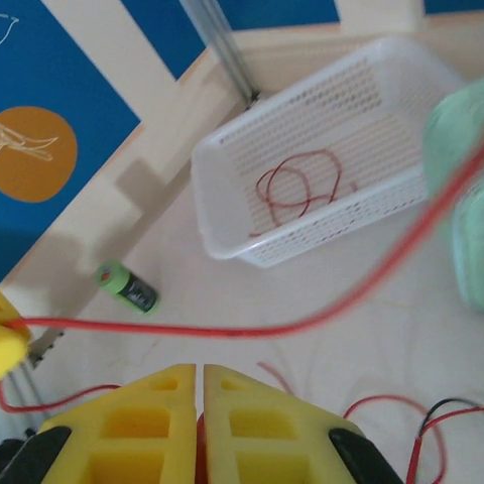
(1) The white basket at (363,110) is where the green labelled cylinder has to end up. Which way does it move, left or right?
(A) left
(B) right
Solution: B
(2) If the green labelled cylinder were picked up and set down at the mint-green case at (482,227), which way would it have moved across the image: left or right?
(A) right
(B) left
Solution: A
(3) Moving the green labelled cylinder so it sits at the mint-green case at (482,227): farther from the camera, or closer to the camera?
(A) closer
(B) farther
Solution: A
